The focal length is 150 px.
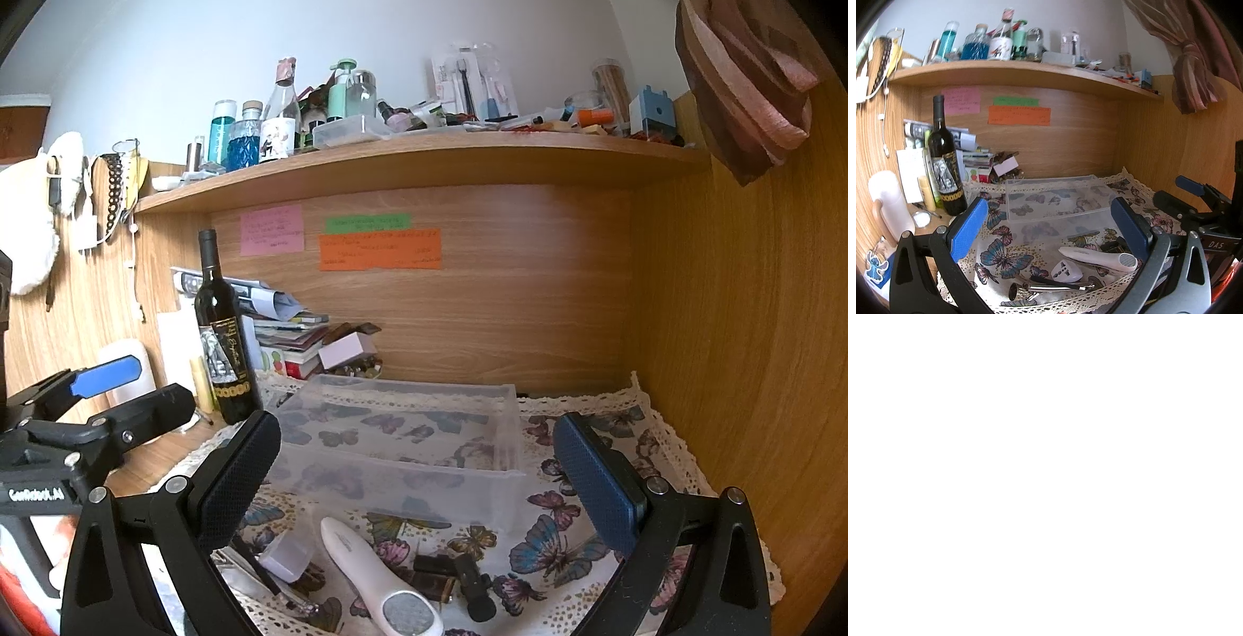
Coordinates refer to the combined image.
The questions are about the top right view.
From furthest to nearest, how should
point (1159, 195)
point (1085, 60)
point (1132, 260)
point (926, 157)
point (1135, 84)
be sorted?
point (1085, 60), point (1135, 84), point (926, 157), point (1132, 260), point (1159, 195)

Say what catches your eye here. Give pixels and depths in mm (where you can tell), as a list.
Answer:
- white travel adapter (1066,271): 166 mm
- dark wine bottle (945,164): 260 mm
- clear plastic box (1056,200)
- white jug (890,208)
- crowded shelf (1013,72): 262 mm

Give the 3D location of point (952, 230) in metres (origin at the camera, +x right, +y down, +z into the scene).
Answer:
(-0.055, 0.042, 0.064)

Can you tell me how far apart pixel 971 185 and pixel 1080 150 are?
1.315 feet

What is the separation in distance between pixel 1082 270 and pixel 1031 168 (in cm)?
38.1

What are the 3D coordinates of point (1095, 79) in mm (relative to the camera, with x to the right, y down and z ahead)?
(97, -163, 273)

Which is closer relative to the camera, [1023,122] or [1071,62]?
[1071,62]

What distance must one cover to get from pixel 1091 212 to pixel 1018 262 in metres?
0.165

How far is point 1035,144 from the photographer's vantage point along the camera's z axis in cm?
50.3

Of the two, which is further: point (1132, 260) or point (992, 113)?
point (992, 113)

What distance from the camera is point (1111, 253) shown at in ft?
0.668

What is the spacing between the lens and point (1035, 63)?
0.232m

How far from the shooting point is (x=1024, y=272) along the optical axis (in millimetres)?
190

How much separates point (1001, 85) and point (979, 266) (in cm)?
46.6

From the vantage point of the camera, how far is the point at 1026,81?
0.351 m

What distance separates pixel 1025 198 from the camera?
41.2 cm

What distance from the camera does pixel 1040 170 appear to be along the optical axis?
536 mm

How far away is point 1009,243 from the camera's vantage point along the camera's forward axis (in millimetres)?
249
